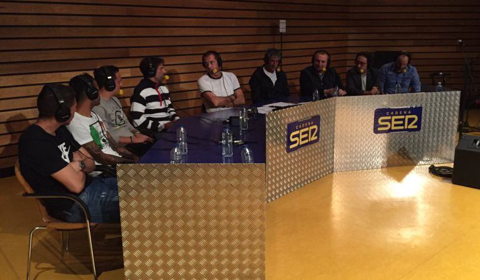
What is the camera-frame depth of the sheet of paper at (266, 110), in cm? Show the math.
Opposite edges: (257, 112), (274, 107)
Real span parallel to the image plane ≈ 18.6 cm
Apparent span = √((274 − 257)² + (112 − 107)²) = 18 px
Focal length ≈ 430 px
Distance from the camera = focal length × real span ÷ apparent span = 430 × 18.6 ÷ 18 = 444.3 cm
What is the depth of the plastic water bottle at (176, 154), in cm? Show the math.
Opposite edges: (176, 146), (176, 163)
Real span parallel to the image plane ≈ 11.4 cm
Apparent span = 163 − 146 = 17 px
Distance from the camera = focal length × real span ÷ apparent span = 430 × 11.4 ÷ 17 = 288.4 cm
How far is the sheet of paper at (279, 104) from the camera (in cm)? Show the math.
Opposite edges: (265, 104), (295, 104)
Real span parallel to the image plane ≈ 34.6 cm
Apparent span = 295 − 265 = 30 px
Distance from the camera = focal length × real span ÷ apparent span = 430 × 34.6 ÷ 30 = 495.9 cm
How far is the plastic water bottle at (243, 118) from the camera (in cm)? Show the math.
Opposite edges: (243, 107), (243, 130)
Real span parallel to the image plane ≈ 20.9 cm
Apparent span = 130 − 107 = 23 px
Distance from the camera = focal length × real span ÷ apparent span = 430 × 20.9 ÷ 23 = 390.7 cm
